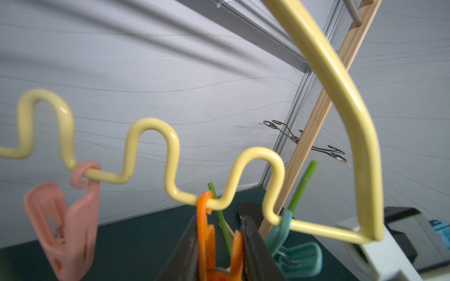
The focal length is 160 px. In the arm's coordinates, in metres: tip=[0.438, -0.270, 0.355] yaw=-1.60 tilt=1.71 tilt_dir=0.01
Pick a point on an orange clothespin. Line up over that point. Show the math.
Orange clothespin: pixel (205, 255)
Spot straight below the gripper: (222, 225)
Gap right in the picture ≈ -0.008 m
Gap up in the picture ≈ -0.018 m
Picture right, in the arm's axes = (cos(yaw), sin(yaw)) = (cos(-1.60), sin(-1.60)) = (-0.029, -1.000)
Picture up, in the arm's axes = (-sin(yaw), cos(yaw)) = (1.000, -0.029)
Move = gap right × picture right + gap up × picture up = -0.008 × (-0.029, -1.000) + (-0.018) × (1.000, -0.029) = (-0.018, 0.009) m
Target = tip + move = (0.438, -0.270) + (-0.018, 0.009) = (0.420, -0.261) m
Distance to move = √((-0.018)² + 0.009²) = 0.02012 m
Lined up already (within 0.02 m)? 0.02012 ≥ 0.02, so no
